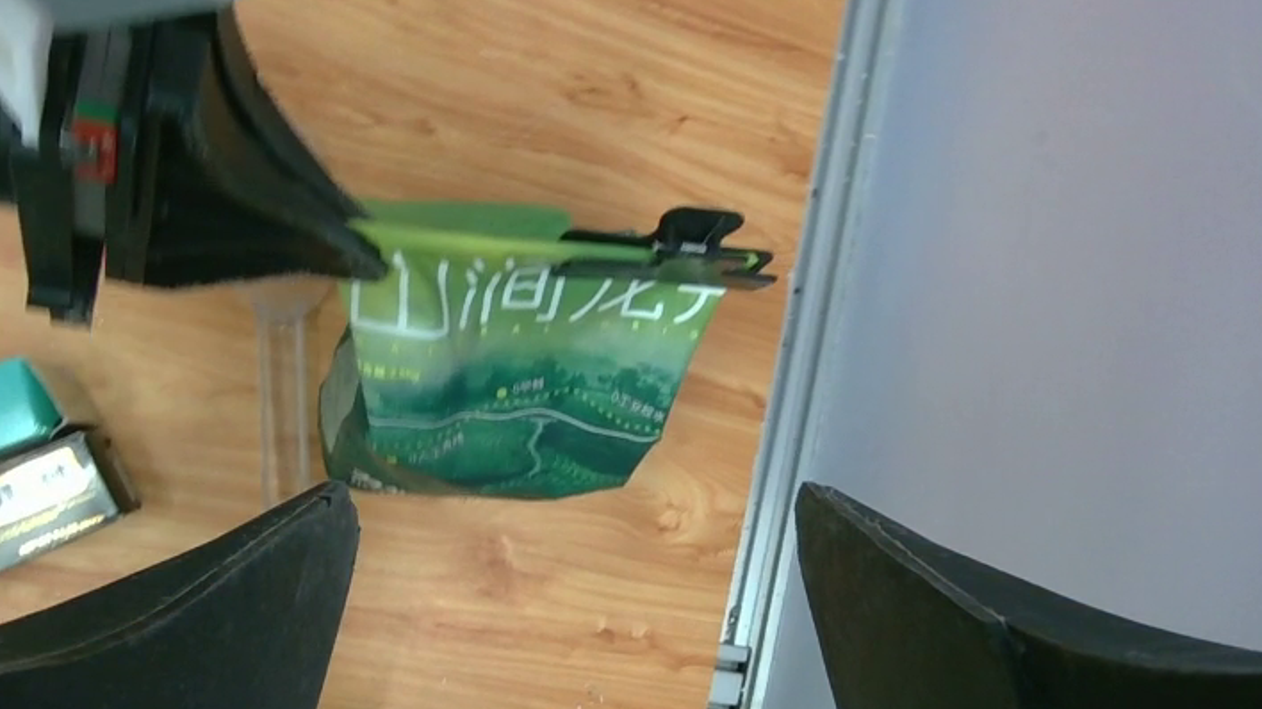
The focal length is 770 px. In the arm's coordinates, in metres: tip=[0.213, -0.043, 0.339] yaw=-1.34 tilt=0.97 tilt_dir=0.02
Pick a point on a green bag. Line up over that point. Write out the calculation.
Green bag: pixel (523, 335)
Going straight down, the gripper lands at: (460, 473)
Gap right in the picture ≈ 0.023 m
Gap up in the picture ≈ 0.057 m
Picture right, in the arm's axes = (cos(yaw), sin(yaw)) = (cos(-1.34), sin(-1.34)) = (0.229, -0.973)
Picture up, in the arm's axes = (-sin(yaw), cos(yaw)) = (0.973, 0.229)
Move = gap right × picture right + gap up × picture up = 0.023 × (0.229, -0.973) + 0.057 × (0.973, 0.229) = (0.061, -0.009) m
Goal = tip + move = (0.213, -0.043) + (0.061, -0.009) = (0.274, -0.052) m
Distance to move = √(0.061² + (-0.009)²) = 0.062 m
Already lined up (within 0.02 m)? 0.062 ≥ 0.02, so no
